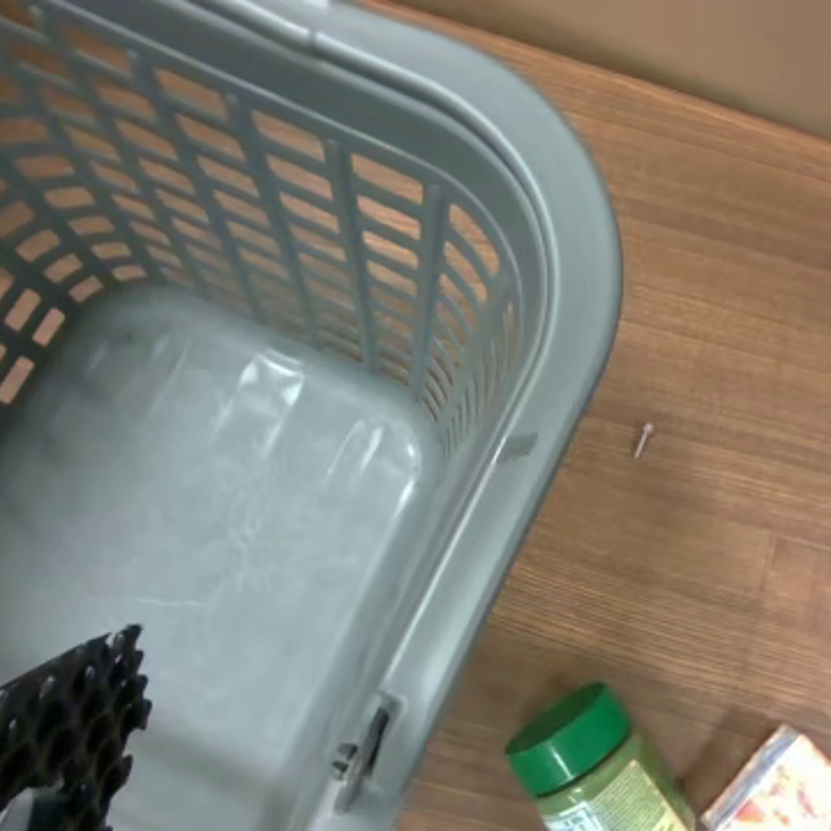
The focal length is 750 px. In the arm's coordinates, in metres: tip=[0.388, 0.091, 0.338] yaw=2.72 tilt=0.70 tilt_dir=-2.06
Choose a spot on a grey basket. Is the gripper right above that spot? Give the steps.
Grey basket: at (282, 160)
Going straight down, the gripper lands at: (480, 650)
Gap right in the image ~ -0.070 m
Gap up in the image ~ 0.160 m
Image right, in the arm's axes = (cos(yaw), sin(yaw)) = (cos(2.72), sin(2.72)) = (-0.912, 0.409)
Image up, in the arm's axes = (-sin(yaw), cos(yaw)) = (-0.409, -0.912)
Move = gap right * image right + gap up * image up = -0.070 * (-0.912, 0.409) + 0.160 * (-0.409, -0.912) = (-0.002, -0.175) m
Goal = tip + move = (0.388, 0.091) + (-0.002, -0.175) = (0.386, -0.084) m
Distance to move = sqrt((-0.002)**2 + (-0.175)**2) = 0.175 m
Lined up (within 0.02 m)? 0.175 >= 0.02, so no
